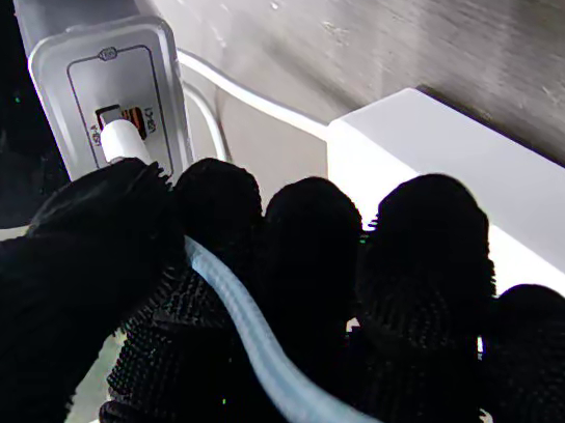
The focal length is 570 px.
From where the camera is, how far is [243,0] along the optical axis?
28.5cm

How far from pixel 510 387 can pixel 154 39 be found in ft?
0.297

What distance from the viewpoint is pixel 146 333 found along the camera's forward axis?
9.3cm

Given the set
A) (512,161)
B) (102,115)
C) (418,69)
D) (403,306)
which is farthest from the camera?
(418,69)

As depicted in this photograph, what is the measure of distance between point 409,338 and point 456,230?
1.8 cm

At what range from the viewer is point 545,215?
0.132 m

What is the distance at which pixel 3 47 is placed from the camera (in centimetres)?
16.9

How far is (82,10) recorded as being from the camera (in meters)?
0.114

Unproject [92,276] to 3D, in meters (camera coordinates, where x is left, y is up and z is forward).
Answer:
(0.025, -0.009, 0.074)

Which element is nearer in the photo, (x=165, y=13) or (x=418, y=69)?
(x=418, y=69)

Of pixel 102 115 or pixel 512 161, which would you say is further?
pixel 512 161

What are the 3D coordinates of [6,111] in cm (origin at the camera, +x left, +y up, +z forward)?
(8.5, 3.1, 16.8)

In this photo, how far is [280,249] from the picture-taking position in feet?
0.306

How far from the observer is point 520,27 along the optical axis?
144 millimetres

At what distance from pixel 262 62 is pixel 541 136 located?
0.170m

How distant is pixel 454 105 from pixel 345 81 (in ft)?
0.202

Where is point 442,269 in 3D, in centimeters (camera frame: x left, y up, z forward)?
(-2.3, -0.8, 8.5)

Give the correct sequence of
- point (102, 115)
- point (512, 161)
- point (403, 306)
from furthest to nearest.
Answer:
point (512, 161) → point (102, 115) → point (403, 306)

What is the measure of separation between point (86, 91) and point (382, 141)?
8.3 cm

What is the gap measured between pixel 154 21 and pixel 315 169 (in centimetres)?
17.1

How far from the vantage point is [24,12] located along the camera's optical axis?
115 mm

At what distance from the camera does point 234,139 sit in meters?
0.380

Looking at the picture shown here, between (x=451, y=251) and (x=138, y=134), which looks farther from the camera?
(x=138, y=134)
